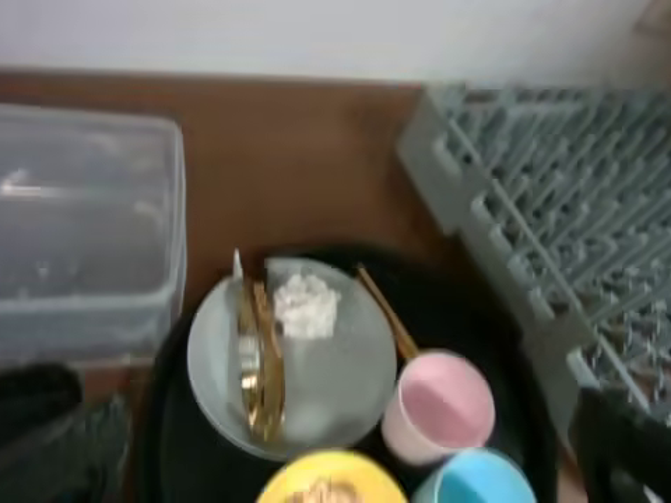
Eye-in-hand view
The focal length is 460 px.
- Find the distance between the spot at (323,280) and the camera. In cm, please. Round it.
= 46
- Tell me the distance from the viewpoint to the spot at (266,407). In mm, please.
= 376
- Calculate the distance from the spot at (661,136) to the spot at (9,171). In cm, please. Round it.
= 85
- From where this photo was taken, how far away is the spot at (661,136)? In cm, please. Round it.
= 68
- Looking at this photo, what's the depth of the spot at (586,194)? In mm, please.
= 635
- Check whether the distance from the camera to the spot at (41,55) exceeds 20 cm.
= yep
